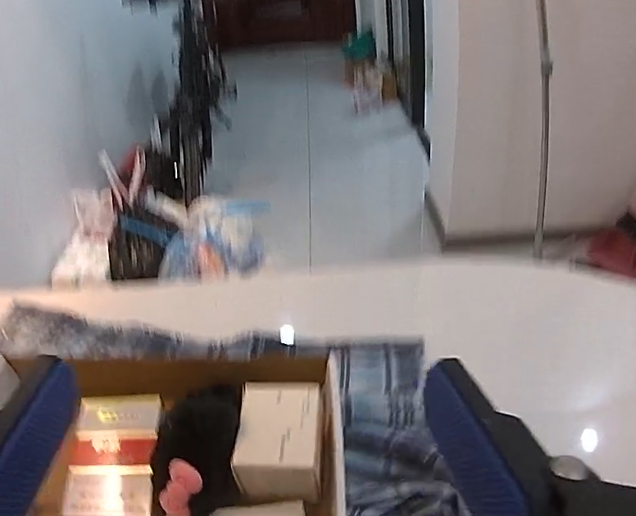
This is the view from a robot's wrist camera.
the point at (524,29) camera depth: 119.6 cm
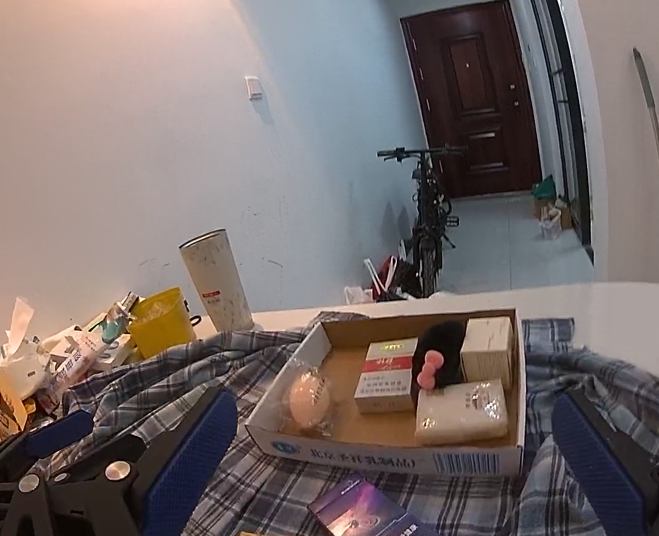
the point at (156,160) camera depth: 95.5 cm
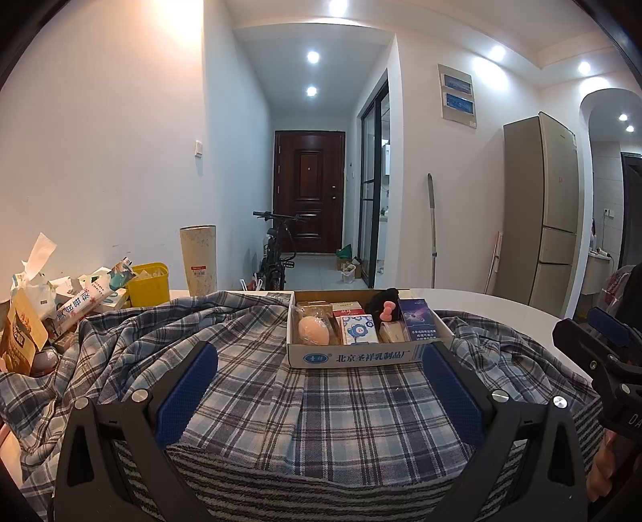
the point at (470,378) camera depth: 7.2 cm
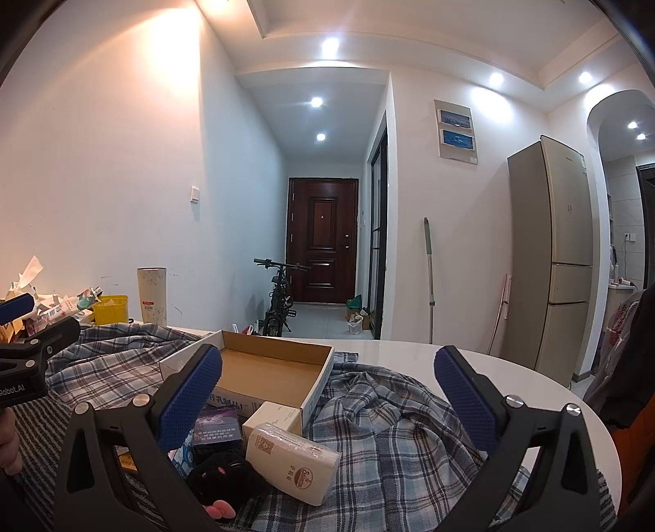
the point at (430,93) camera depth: 144.0 cm
